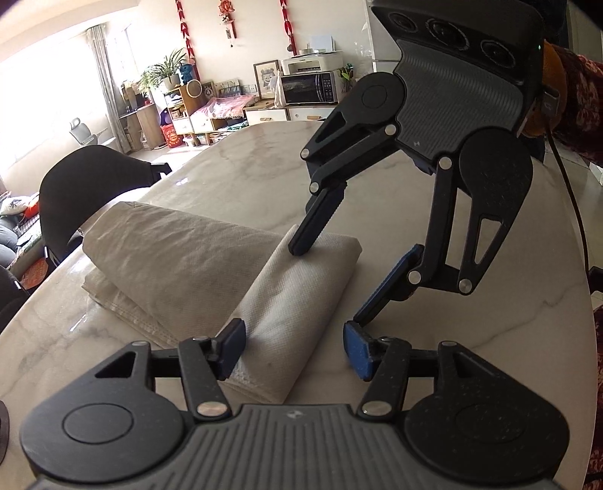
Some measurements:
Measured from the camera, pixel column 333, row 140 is 16.0 centimetres away.
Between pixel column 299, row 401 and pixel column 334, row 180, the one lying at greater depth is pixel column 334, row 180.
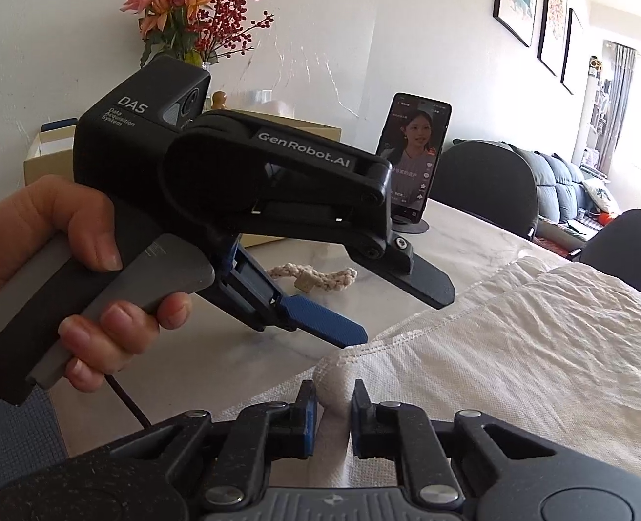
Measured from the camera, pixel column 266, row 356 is 22.1 centimetres away.
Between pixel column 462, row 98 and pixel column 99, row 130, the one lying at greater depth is pixel column 462, row 98.
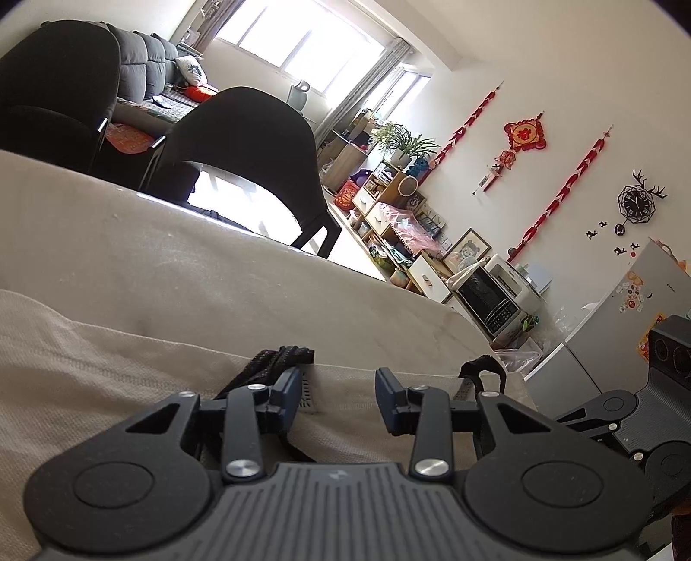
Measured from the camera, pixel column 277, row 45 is 346.7 centimetres away.
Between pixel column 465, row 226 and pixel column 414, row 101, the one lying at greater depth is pixel column 414, row 101.
